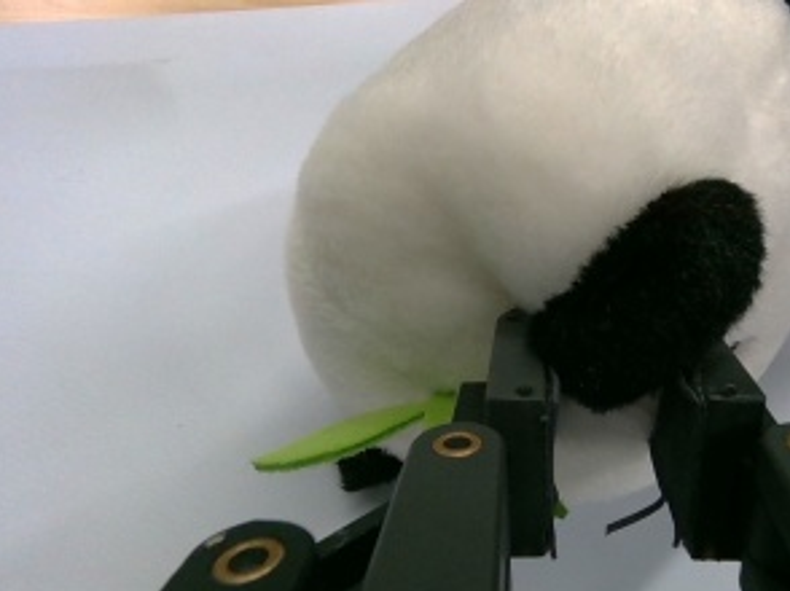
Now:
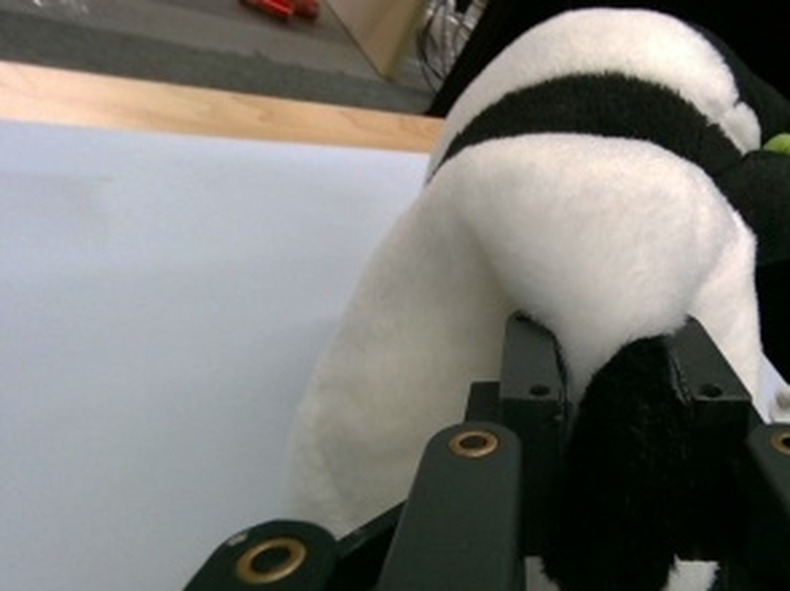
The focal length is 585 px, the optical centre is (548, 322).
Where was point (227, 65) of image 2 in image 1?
hidden
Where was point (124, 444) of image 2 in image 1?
[231, 301]
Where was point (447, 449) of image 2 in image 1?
on the gripper
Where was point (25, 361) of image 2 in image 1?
[120, 235]
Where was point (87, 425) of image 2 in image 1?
[190, 287]
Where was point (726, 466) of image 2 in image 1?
on the gripper
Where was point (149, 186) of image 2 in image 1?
[206, 64]
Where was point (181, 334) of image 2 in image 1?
[267, 195]
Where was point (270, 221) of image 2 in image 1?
[336, 80]
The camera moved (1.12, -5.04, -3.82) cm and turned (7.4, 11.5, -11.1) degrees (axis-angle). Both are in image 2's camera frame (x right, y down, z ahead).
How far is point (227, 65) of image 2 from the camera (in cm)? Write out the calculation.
Match in image 1: hidden, so can't triangulate
Depth by eye: about 145.7 cm
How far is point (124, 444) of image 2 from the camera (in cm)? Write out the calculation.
Match in image 1: (231, 301)
Lens distortion: small
Corrected for the turn = (231, 301) rotated by (-7.4, -11.5, 11.1) degrees = (65, 297)
Shift in y = 297 - 444 = -147 px
Pixels from centre = 297 - 322 = -25 px
Depth = (focal length * move down - pixels from centre * move ahead) / shift = (585 * (-5.04) - (-25) * (-3.82)) / (-147) = (-2948.4 - 95.5) / (-147) = -3043.9 / (-147) = 20.7 cm
